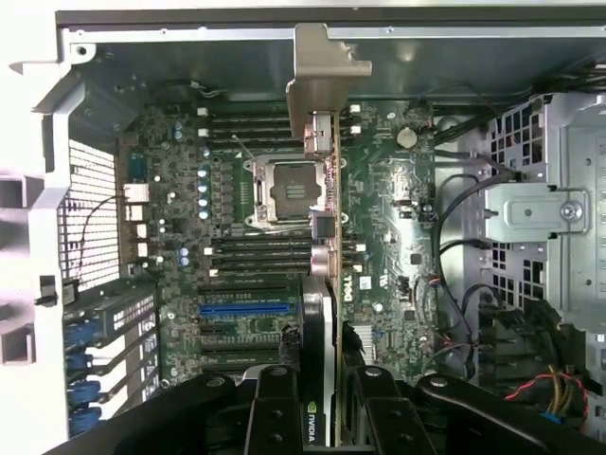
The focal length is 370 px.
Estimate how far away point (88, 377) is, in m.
0.266
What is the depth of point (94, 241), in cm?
29.4
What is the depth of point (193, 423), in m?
0.089
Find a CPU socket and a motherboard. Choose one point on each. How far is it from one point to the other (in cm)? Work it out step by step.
CPU socket: pixel (289, 182), depth ~ 37.3 cm
Motherboard: pixel (237, 191), depth ~ 37.4 cm
Offset across the image ~ 5.3 cm
Depth offset = 37.4 - 37.3 = 0.1 cm
Straight-line distance = sqrt(offset across the image**2 + depth offset**2) = sqrt(5.3**2 + 0.1**2) = 5.3 cm
